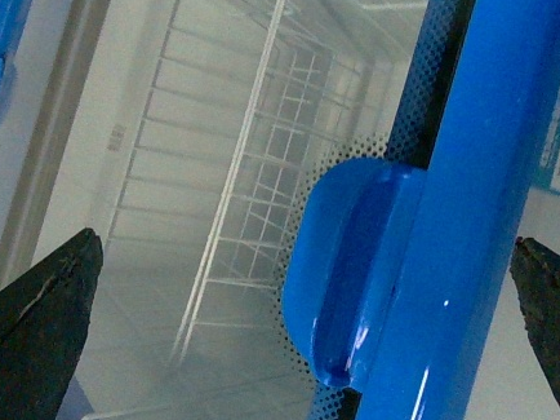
If I'm looking through this camera, how far away is the handle at (356,275)? Report lengths in cm. Number only.
=> 17
What translation, sideways and vertical only, points the jaws at the handle at (356,275)? Report lengths in cm. Number only. Positive means left and down.
=> -2, 6
